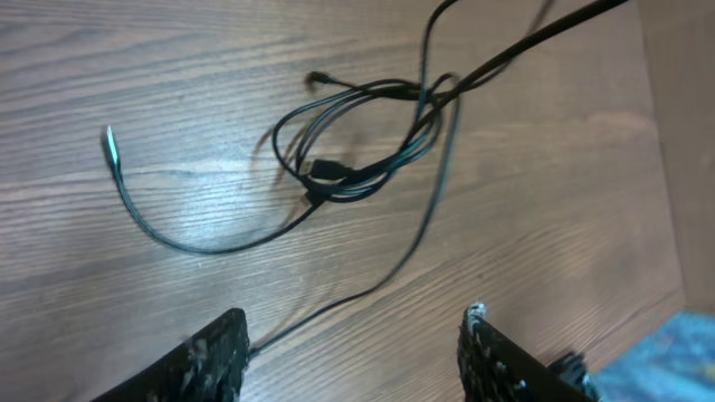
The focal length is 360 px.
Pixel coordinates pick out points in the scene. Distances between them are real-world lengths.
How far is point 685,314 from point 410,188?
2.579 feet

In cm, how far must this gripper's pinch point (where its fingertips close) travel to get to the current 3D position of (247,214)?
27.8

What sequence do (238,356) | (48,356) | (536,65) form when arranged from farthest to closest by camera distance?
(536,65)
(48,356)
(238,356)

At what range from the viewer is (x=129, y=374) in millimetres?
297

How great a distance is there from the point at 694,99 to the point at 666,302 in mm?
408

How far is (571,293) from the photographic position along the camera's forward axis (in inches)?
23.05

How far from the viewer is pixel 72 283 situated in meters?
0.28

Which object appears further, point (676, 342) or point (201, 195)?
point (676, 342)

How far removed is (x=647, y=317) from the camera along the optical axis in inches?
27.44

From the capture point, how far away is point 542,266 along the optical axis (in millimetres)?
554

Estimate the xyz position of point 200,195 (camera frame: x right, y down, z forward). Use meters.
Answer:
(-0.145, -0.005, 0.332)

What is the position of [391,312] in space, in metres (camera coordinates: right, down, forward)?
(0.038, 0.128, 0.421)

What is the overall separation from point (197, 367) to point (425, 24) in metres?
0.50

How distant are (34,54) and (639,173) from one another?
3.023ft

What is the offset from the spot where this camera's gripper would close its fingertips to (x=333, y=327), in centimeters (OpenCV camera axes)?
(-2.6, 10.1, 29.1)

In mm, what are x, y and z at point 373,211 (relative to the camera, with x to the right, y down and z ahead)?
(17, 11, 418)

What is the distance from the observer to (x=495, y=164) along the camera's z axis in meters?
0.52

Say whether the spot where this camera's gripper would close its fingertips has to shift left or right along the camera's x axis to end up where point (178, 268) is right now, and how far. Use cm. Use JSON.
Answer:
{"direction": "left", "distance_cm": 15.9}

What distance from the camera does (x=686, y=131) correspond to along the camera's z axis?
28.49 inches

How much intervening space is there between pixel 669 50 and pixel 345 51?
0.72 metres

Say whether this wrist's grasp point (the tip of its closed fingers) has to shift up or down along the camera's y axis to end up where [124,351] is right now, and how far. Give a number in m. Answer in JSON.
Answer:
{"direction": "down", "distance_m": 0.090}

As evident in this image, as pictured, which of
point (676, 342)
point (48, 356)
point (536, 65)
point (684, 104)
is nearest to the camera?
point (48, 356)

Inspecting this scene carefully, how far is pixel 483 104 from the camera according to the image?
0.51m

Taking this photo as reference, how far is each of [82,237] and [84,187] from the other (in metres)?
0.04

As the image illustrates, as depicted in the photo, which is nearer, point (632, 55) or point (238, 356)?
point (238, 356)

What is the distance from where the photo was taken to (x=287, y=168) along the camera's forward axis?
14.67 inches

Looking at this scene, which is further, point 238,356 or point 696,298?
point 696,298
